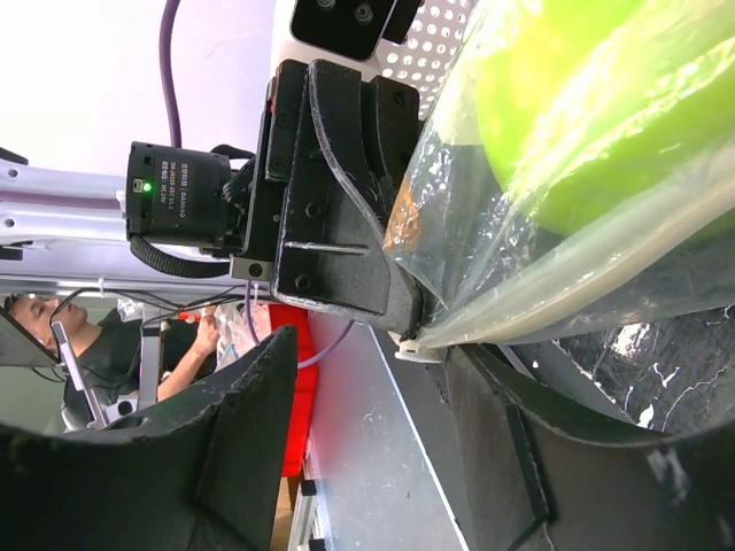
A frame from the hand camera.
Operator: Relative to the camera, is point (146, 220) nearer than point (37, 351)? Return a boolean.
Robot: True
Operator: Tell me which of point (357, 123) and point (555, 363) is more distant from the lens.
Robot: Point (555, 363)
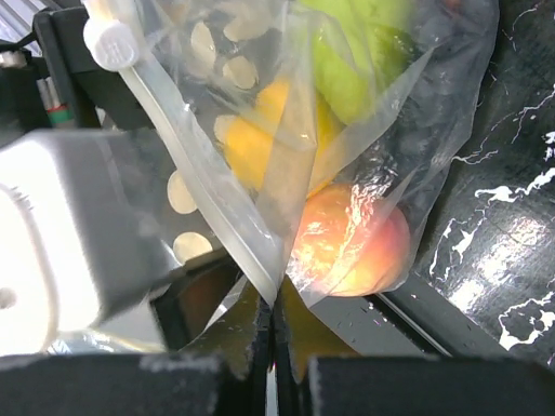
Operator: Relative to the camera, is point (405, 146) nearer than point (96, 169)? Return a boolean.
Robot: False
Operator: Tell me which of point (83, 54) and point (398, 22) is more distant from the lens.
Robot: Point (398, 22)
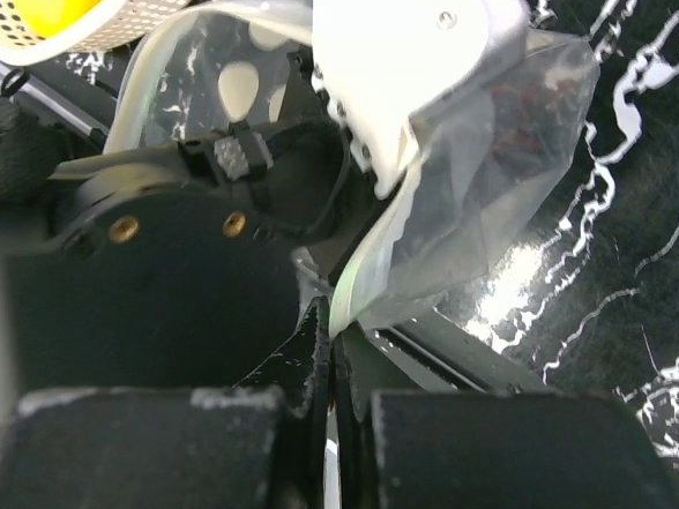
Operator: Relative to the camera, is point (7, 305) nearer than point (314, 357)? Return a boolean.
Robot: True
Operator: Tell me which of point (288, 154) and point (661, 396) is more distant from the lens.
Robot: Point (661, 396)
